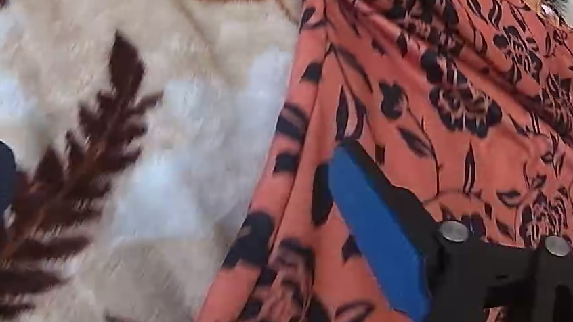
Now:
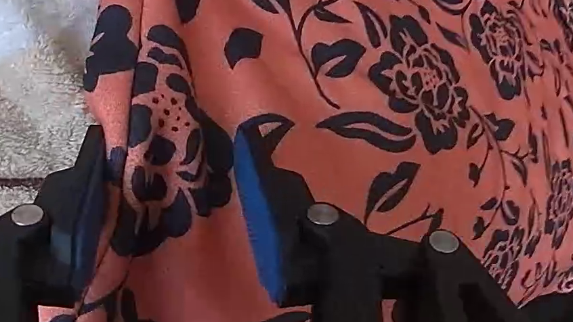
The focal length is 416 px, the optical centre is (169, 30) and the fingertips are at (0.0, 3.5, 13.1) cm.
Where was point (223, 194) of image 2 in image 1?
out of view
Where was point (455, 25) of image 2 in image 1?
[509, 218]
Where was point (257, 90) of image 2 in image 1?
[357, 280]
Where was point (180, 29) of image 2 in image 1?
[311, 235]
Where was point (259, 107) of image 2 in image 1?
[356, 294]
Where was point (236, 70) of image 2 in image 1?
[346, 264]
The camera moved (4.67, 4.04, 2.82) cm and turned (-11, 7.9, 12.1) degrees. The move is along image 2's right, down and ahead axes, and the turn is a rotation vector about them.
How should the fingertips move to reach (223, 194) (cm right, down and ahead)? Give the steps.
In image 1: out of view, so can't triangulate
Depth by eye ≈ 12.2 cm
Right of the camera ≈ 1.7 cm
Down from the camera ≈ 5.1 cm
Offset = (right, down, depth) - fingertips = (1.7, 5.1, 12.2) - (0.0, 3.5, 13.1) = (1.7, 1.6, -0.9) cm
Between the fingers? maybe
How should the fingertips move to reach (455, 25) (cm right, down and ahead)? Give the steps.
In image 1: (509, 218)
Lens distortion: too large to triangulate
Depth by eye ≈ 20.1 cm
Right of the camera ≈ 16.7 cm
Down from the camera ≈ -0.3 cm
Offset = (right, down, depth) - fingertips = (16.7, -0.3, 20.1) - (0.0, 3.5, 13.1) = (16.7, -3.8, 7.0) cm
Between the fingers? no
